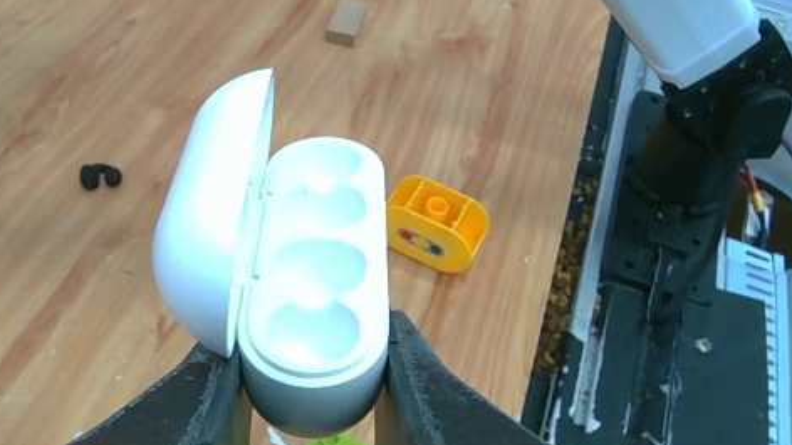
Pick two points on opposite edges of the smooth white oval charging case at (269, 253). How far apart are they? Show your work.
Actual size ≈ 3.8 cm
Endpoints: (155, 253), (386, 253)
Apparent size = 386 − 155 = 231 px
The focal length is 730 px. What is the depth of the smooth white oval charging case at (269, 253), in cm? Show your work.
Depth = focal length × actual size / apparent size = 730 × 3.8 / 231 = 12.0 cm
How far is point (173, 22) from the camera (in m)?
0.592
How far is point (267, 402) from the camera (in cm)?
11.2
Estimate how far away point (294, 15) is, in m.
0.612
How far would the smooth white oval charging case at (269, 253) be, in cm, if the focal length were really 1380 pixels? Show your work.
Depth = focal length × actual size / apparent size = 1380 × 3.8 / 231 = 22.7 cm
